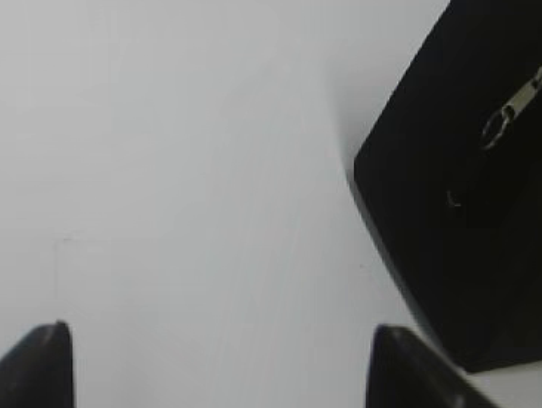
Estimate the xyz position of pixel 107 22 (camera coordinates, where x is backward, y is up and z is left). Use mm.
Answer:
(-559, 142, 128)

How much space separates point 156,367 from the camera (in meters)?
0.37

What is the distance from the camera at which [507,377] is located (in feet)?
1.33

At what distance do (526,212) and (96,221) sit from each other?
23.4cm

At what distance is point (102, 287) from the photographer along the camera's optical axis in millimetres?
398

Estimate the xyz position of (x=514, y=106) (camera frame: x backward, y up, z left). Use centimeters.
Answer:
(-35.0, 4.6, -11.2)

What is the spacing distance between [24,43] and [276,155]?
0.689 feet

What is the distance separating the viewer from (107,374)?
14.37 inches

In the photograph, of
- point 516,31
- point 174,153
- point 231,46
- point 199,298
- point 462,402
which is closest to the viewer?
point 462,402

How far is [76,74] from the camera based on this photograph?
51.4 centimetres

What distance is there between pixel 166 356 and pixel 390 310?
5.12 inches

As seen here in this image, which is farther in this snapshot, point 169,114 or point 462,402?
point 169,114

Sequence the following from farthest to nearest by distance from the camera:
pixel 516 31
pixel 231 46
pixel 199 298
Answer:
pixel 231 46 → pixel 199 298 → pixel 516 31

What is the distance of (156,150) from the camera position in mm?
474

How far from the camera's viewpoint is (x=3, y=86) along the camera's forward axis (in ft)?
1.62

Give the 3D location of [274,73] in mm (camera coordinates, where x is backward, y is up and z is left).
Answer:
(-547, 98, -3)

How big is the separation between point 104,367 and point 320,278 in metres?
0.13

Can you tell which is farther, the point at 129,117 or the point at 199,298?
the point at 129,117

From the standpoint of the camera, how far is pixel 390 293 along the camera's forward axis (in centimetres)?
43.0

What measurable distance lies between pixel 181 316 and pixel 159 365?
32 mm

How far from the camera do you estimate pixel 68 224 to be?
42.3cm

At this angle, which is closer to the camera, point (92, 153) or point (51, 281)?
point (51, 281)

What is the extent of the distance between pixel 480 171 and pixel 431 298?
0.268 ft
